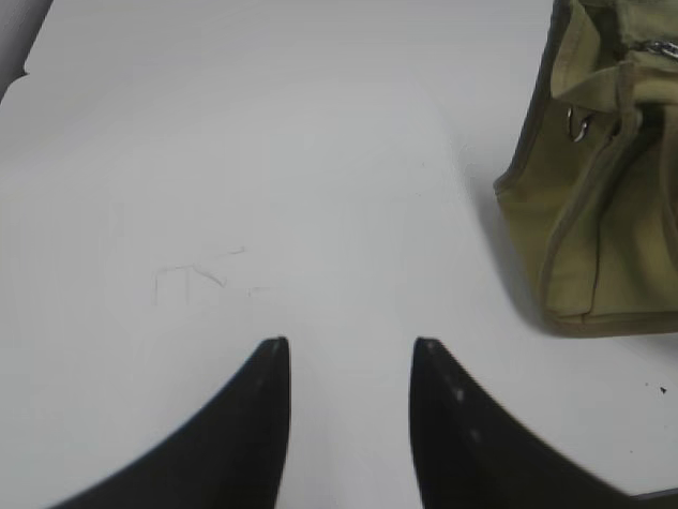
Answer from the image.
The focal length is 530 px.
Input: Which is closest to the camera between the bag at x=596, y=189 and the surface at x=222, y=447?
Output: surface at x=222, y=447
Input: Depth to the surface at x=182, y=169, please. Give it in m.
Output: 0.53
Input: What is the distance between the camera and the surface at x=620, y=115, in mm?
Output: 288
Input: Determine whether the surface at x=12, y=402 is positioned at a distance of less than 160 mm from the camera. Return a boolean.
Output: false
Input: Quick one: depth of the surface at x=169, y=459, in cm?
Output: 7
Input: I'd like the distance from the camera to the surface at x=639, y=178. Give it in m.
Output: 0.32
